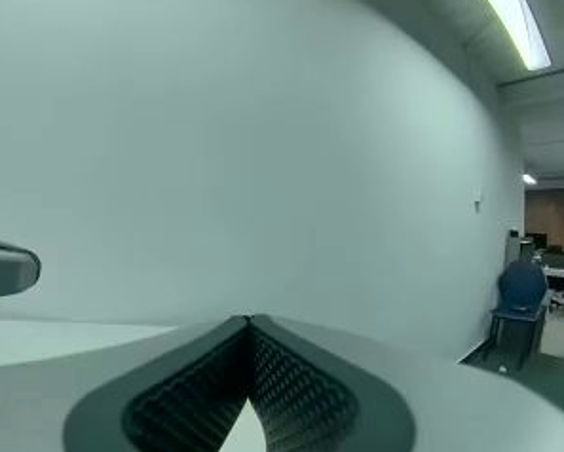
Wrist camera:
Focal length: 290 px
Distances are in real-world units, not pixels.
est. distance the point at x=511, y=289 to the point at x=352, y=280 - 188 centimeters.
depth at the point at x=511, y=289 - 206 centimeters.
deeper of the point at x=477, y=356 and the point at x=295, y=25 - The point at x=477, y=356.
